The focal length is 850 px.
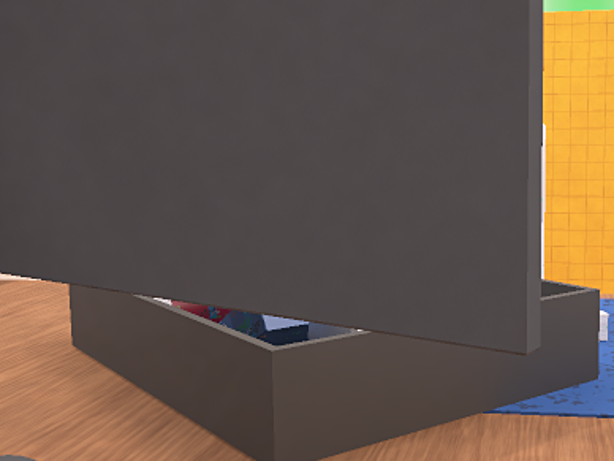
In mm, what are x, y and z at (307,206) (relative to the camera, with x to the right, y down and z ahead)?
(0, -7, 256)

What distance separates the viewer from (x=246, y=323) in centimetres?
70.7

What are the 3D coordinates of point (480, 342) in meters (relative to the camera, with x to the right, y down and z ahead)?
(0.046, 0.030, 0.221)

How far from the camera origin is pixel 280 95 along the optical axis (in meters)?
0.259

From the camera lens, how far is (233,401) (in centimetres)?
55.9

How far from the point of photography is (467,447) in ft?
1.787

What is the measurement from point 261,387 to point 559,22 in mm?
2423

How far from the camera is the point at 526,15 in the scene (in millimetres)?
203

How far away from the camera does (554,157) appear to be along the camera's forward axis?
8.906 feet

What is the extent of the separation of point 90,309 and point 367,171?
1.976ft

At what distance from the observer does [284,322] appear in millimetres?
688

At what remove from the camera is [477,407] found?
0.600 meters

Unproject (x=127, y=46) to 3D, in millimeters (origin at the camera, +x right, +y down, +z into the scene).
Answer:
(-61, -63, 304)

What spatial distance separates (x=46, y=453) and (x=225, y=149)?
372 mm

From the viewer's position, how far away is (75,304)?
838 millimetres

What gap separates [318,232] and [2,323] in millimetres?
801
